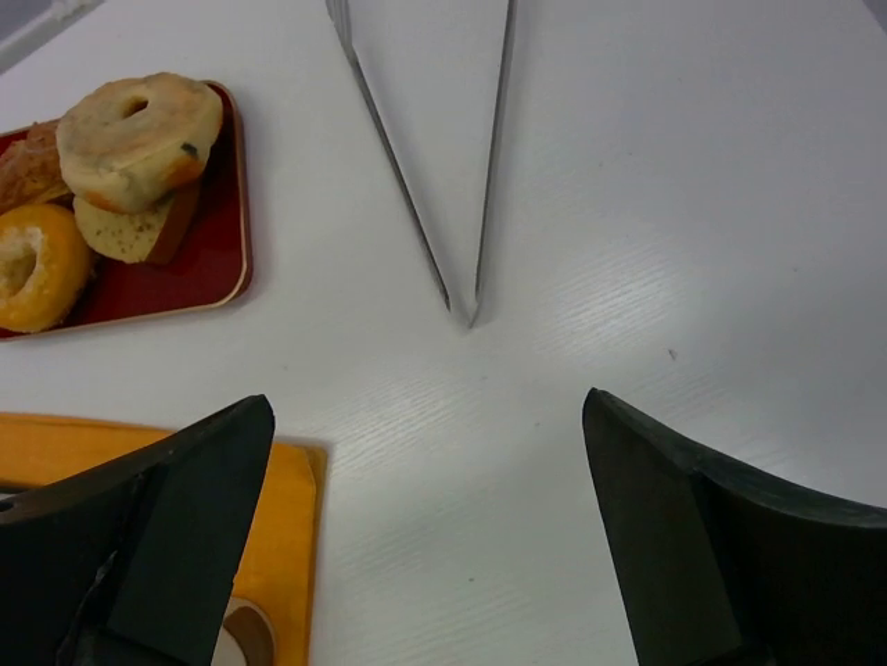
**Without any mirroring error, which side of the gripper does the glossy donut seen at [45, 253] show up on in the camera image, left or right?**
left

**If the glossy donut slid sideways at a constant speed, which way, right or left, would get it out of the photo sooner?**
left

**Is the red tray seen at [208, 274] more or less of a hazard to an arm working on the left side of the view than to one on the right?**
more

